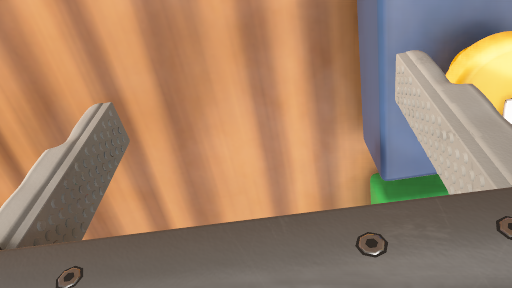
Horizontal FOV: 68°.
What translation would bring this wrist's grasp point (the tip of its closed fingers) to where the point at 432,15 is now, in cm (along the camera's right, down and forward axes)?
(8.2, -4.1, 2.1)

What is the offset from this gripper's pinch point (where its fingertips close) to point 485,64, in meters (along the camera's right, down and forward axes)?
(0.093, -0.014, 0.000)

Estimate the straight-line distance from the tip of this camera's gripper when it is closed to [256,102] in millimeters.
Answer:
112

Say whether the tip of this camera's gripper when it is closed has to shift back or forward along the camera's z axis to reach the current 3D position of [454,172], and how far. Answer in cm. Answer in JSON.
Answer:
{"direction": "back", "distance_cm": 5.1}

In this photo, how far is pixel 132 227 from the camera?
326 mm

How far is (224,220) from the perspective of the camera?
1.053ft

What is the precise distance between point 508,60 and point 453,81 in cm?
2.1

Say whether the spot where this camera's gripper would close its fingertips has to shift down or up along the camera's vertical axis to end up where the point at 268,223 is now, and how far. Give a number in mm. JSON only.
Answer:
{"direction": "down", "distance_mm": 31}

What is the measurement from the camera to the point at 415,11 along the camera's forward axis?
0.172 meters

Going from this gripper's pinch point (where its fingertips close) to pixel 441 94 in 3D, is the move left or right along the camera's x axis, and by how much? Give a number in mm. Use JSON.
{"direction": "right", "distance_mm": 55}

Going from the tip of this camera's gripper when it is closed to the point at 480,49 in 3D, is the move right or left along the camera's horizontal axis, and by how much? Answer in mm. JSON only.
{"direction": "right", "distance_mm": 92}

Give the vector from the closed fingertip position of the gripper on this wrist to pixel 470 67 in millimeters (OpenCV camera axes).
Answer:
(88, -14, 2)

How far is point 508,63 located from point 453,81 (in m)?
0.020

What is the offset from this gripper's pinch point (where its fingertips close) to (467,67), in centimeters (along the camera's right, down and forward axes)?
(8.7, -1.4, 0.3)

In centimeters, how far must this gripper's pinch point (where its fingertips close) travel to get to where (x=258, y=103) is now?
11.2

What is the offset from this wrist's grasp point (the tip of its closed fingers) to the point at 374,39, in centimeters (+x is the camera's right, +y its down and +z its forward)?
(6.0, -3.4, 3.6)

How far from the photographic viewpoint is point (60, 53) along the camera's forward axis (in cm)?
24.5

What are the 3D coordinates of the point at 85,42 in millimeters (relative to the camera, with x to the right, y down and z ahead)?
(-108, -64, 241)

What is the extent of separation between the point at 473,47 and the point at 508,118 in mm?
34

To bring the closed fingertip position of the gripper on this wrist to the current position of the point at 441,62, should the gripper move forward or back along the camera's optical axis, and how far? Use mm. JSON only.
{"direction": "forward", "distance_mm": 33}
